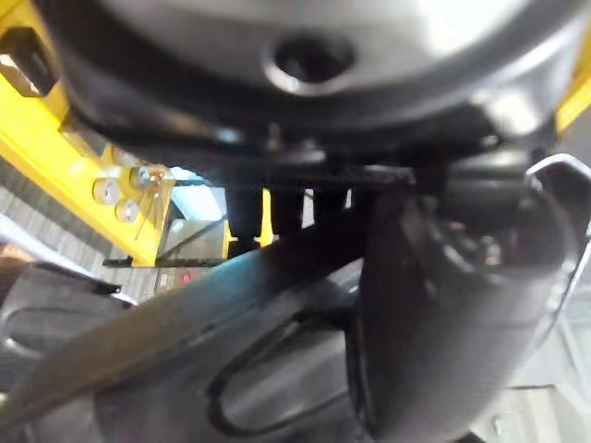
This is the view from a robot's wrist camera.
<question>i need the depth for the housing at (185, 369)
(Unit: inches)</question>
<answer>2.9</answer>
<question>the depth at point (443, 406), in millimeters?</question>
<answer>66</answer>
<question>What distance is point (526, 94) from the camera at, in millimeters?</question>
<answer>47</answer>
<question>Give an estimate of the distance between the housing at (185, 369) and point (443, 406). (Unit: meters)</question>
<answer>0.065</answer>
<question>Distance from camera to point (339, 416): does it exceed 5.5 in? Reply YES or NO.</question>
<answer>NO.</answer>
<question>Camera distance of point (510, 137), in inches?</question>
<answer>2.0</answer>
